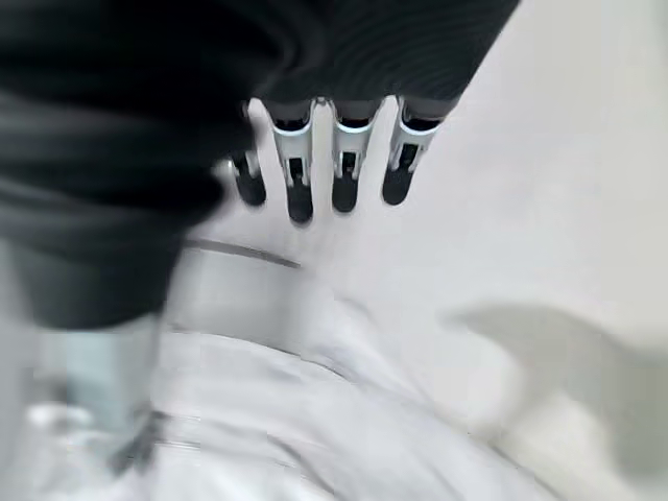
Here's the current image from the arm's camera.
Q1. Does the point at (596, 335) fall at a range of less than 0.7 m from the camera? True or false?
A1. true

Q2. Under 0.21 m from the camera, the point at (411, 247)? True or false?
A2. false

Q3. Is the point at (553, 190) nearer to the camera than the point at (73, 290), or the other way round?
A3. point at (73, 290)

